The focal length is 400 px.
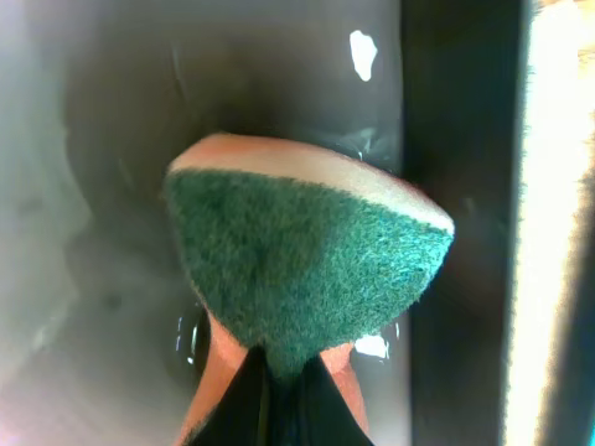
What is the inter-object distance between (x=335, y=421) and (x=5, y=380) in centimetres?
12.3

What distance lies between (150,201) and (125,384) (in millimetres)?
64

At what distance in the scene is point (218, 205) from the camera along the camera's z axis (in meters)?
0.084

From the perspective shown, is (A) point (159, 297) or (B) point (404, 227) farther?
(A) point (159, 297)

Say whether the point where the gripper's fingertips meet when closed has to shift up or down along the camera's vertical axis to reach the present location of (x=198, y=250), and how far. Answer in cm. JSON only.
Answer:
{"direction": "up", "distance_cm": 2.8}

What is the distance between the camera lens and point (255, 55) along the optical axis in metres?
0.093

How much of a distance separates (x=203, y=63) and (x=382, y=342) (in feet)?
0.294

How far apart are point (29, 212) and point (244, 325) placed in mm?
69

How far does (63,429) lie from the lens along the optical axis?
0.439 feet

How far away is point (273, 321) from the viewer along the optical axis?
88mm

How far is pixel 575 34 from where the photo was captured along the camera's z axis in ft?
0.303

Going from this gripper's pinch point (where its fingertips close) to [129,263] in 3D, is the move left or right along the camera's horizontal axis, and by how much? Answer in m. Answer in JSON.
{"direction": "left", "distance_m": 0.043}

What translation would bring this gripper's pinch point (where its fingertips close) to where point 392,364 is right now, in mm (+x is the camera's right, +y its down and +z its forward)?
(33, 9, 27)

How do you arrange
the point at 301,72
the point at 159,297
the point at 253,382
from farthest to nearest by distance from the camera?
the point at 159,297
the point at 301,72
the point at 253,382

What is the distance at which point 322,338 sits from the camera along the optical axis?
0.087m

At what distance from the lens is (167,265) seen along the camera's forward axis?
0.366 ft

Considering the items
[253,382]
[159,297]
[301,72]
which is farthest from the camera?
[159,297]

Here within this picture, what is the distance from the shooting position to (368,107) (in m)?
0.097

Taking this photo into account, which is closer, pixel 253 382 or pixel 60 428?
pixel 253 382

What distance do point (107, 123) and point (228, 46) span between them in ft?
0.118

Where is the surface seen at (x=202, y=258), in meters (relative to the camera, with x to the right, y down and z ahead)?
(-0.022, 0.008, 0.090)

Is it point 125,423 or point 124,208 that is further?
point 125,423

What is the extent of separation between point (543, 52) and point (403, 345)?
83 millimetres

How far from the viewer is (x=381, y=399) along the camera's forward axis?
0.126 metres

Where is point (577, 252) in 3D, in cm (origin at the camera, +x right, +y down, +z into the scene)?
(7.4, 0.8, 10.9)

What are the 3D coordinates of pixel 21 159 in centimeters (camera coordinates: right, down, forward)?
(-7.2, -1.7, 10.2)

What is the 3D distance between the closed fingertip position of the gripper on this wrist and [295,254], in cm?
3.0
